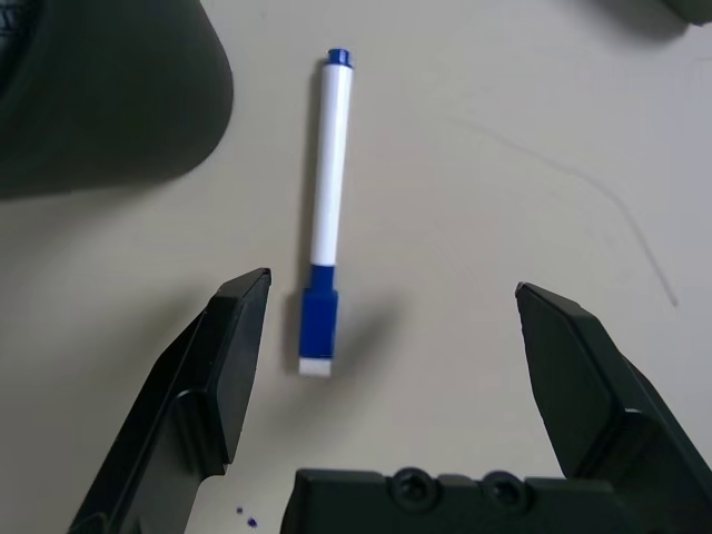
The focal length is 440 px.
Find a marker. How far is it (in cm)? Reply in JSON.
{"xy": [319, 300], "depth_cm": 15.4}
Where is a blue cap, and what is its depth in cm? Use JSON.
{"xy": [339, 56], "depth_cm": 14.1}
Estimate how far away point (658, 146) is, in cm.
16.2
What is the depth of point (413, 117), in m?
0.154
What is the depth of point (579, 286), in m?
0.170
